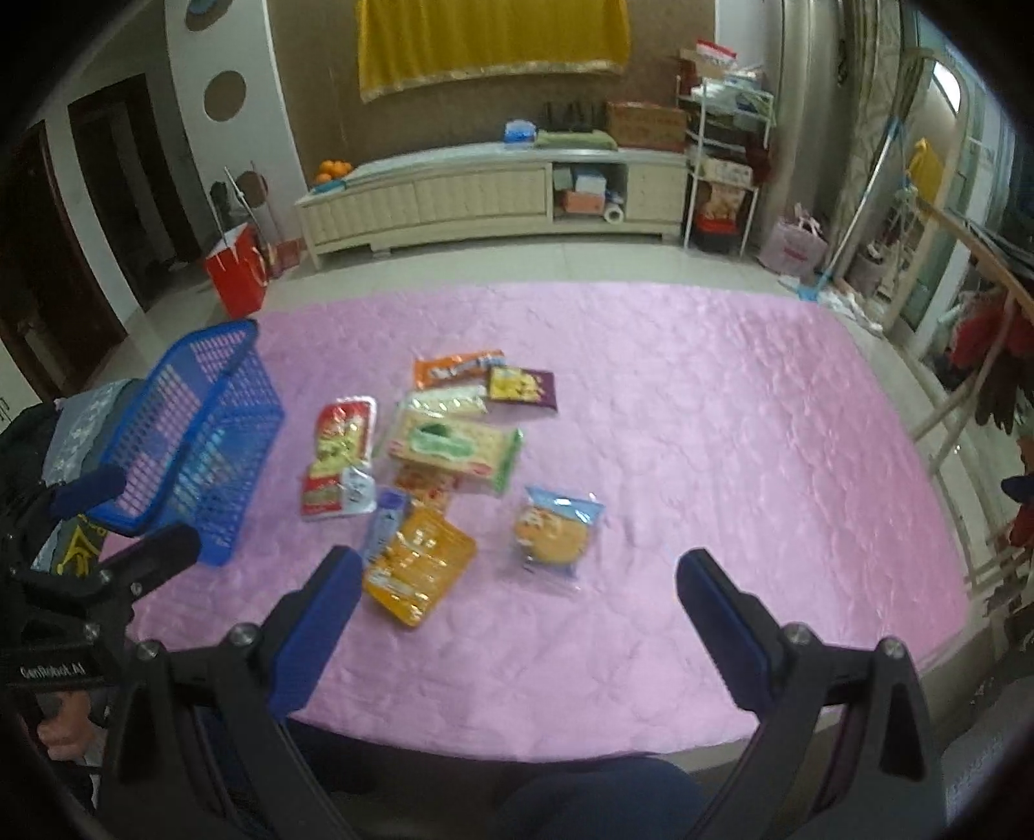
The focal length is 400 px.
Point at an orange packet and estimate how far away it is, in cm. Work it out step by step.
Location: (468, 366)
Opposite edges: (413, 375), (505, 362)
Size in the image = √((505 - 413)² + (375 - 362)²) = 93 px
Actual size ≈ 10.2 cm
Distance from the camera = focal length · actual size / size in the image = 400 · 10.2 / 93 = 43.9 cm
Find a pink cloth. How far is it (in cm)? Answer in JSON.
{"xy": [727, 424], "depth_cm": 38.1}
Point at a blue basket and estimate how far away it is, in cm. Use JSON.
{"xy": [192, 441], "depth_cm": 25.0}
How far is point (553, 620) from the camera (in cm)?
27.8
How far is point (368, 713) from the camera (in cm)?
23.0
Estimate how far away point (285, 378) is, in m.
0.47
